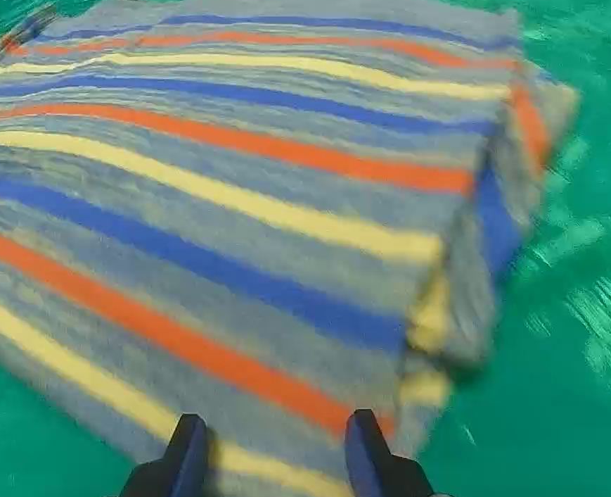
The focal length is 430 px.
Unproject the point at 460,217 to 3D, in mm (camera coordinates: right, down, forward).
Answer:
(46, -10, 125)

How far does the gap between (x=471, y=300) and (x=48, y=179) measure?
0.163 meters

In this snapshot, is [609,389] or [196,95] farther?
[196,95]

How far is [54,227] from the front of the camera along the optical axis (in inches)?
5.62

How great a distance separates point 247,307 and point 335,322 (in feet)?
0.081

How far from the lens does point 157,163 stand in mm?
152

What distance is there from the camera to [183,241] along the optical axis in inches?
5.16

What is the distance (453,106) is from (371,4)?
0.113 m

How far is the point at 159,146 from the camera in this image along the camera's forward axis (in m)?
0.158

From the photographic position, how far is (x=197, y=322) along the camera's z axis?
0.118m

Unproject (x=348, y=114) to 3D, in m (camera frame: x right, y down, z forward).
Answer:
(0.016, -0.051, 0.159)

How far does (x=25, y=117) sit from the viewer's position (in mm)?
195

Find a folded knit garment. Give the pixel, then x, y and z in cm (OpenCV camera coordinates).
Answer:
(199, 198), at (-3.4, -1.7, 14.0)

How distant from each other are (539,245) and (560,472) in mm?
70

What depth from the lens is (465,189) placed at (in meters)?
0.129

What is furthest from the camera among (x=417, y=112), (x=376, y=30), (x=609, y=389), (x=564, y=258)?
(x=376, y=30)

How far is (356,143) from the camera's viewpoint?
5.82 inches

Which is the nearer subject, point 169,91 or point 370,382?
point 370,382
